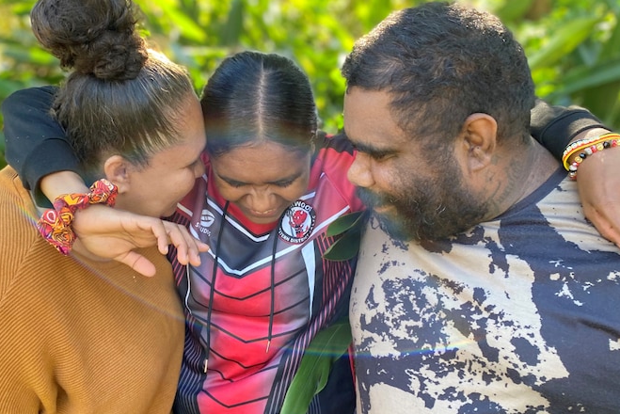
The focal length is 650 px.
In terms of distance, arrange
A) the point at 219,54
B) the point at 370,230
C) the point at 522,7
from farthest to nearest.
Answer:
the point at 522,7 > the point at 219,54 > the point at 370,230

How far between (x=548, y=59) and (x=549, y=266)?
166 cm

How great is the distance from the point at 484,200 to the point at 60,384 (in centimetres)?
93

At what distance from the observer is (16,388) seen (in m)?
1.19

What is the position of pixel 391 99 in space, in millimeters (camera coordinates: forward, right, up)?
(1314, 162, 214)

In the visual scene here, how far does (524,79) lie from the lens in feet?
4.56

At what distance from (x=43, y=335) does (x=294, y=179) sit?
24.4 inches

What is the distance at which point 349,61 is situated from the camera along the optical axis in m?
1.39

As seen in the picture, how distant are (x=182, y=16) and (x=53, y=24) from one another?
2380 millimetres

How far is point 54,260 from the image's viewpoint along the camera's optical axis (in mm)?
1225

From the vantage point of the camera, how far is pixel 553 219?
131 centimetres

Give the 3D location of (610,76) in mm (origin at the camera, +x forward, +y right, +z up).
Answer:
(2549, 1134, 492)

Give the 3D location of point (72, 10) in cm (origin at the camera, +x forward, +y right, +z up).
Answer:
(121, -44, 37)

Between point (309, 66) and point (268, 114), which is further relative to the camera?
point (309, 66)

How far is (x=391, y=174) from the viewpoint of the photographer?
4.49 ft

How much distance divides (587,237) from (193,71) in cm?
185

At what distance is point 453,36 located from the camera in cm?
131

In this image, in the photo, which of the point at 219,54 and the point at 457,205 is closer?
the point at 457,205

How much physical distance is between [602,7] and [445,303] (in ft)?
7.92

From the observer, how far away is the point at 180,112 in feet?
4.42

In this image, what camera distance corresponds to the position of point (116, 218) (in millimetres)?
1058

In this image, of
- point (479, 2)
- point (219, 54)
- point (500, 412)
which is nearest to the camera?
point (500, 412)

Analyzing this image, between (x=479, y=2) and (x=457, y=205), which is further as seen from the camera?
(x=479, y=2)
